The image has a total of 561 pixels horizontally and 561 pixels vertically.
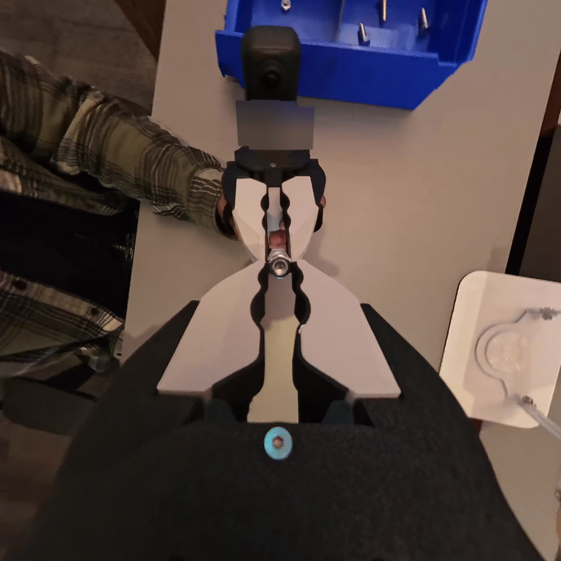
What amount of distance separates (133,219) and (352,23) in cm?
50.3

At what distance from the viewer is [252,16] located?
35.2 centimetres

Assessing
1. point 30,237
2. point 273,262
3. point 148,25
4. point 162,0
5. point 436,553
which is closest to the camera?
point 436,553

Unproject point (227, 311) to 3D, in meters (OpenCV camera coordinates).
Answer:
(-0.020, 0.012, 0.089)

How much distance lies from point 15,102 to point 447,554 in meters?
0.47

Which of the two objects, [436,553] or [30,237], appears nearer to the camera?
[436,553]

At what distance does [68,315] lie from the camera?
32.2 cm

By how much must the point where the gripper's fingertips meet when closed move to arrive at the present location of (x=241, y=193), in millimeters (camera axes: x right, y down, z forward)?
(-33, -64, 55)

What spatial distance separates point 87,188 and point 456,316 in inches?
24.26

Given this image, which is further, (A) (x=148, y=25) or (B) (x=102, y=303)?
(A) (x=148, y=25)

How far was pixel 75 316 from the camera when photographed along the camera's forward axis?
0.33 m

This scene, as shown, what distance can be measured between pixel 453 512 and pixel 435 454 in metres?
0.01

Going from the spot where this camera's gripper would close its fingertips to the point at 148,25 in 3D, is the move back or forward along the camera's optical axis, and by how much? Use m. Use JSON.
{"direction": "forward", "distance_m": 0.468}

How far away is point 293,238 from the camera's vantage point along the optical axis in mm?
171

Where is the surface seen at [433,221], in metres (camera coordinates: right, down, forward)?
(0.232, -0.090, 0.357)

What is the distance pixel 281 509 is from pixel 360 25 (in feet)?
1.67

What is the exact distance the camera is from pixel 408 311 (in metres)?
0.37

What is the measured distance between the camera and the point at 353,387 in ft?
0.21

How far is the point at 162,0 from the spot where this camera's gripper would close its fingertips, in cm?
79.9

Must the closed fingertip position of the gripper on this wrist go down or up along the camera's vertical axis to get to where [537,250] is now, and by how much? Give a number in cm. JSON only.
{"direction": "up", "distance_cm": 3.6}

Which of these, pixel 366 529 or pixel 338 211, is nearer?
pixel 366 529

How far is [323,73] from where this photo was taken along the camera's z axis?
0.30m

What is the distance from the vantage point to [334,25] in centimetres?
34.6

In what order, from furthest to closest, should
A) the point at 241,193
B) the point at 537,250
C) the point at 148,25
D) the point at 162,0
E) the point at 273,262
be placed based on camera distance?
the point at 148,25
the point at 162,0
the point at 537,250
the point at 241,193
the point at 273,262

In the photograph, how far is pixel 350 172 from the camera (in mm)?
361

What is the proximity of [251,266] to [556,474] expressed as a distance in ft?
1.96

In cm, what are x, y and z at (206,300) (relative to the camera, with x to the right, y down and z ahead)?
(-3.0, 0.8, 9.4)
